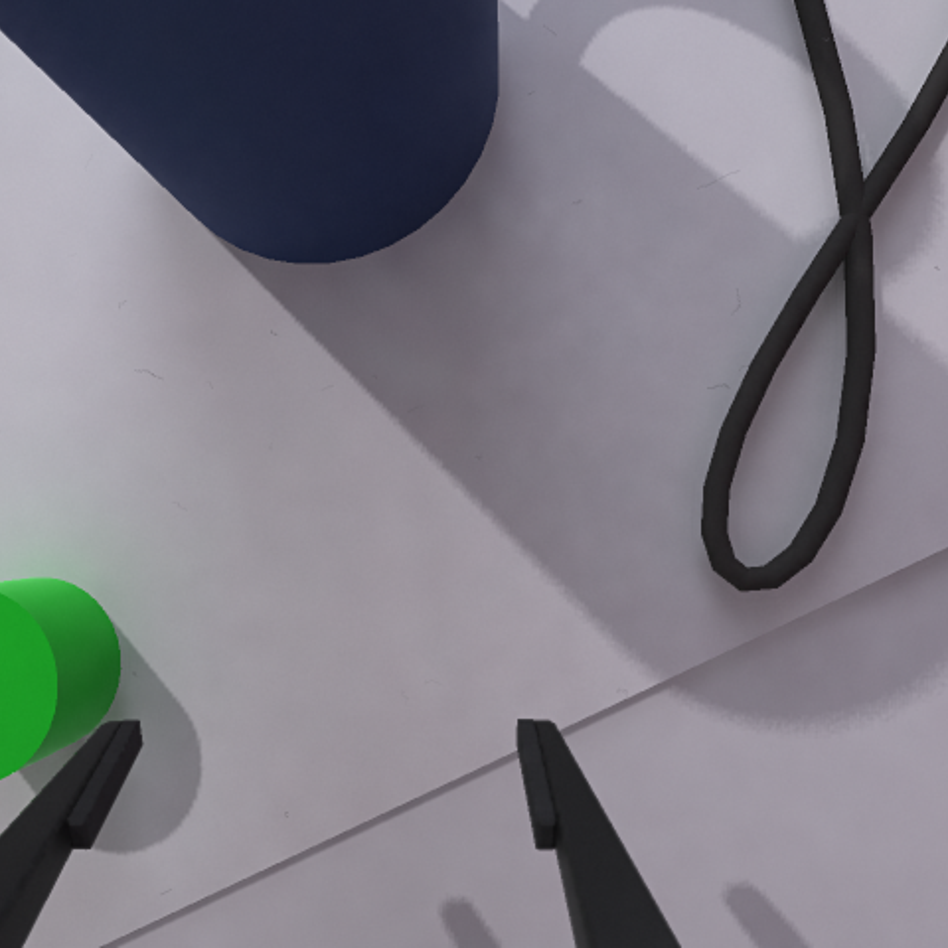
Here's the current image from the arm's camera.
What is the depth value of the point at <111, 318>?
Answer:
Roughly 0.183 m
Horizontal and vertical move so the jaws point at the point at <111, 318>?
Answer:
Left: 0.057 m and up: 0.049 m
To get the tool pointing straight at the point at <860, 913>, which way do I go and by how much?
Answer:
Right: 0.100 m and down: 0.057 m
